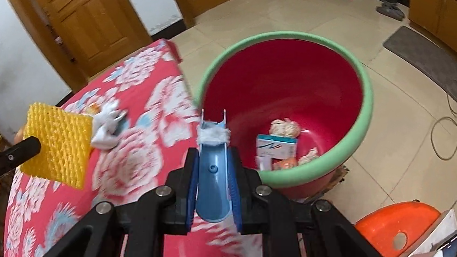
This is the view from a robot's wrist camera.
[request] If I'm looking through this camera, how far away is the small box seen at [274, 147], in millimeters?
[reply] ~405 mm
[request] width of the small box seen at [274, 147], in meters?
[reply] ~0.049 m
